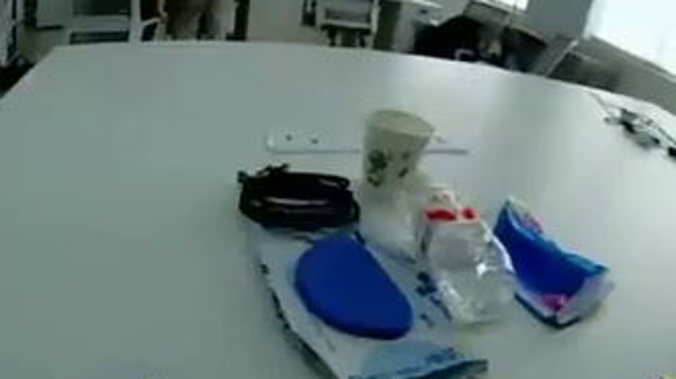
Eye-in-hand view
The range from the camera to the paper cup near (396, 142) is 43 cm.
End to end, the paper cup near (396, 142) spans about 9 cm.
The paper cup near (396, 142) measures 6 cm across.
